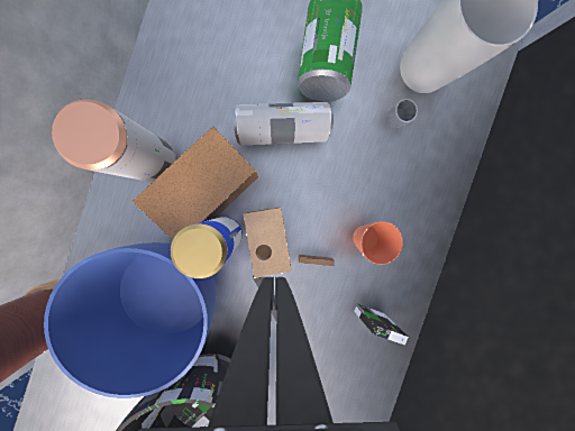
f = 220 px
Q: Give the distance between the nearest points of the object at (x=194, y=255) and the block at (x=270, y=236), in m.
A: Roughly 0.011 meters
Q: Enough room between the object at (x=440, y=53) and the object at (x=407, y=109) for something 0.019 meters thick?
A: Yes
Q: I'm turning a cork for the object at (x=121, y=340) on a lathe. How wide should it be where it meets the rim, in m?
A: Roughly 0.160 meters
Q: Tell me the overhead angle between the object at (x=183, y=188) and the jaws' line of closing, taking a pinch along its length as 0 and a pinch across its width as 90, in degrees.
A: Roughly 45 deg
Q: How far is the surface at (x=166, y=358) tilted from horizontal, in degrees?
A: Roughly 83 deg
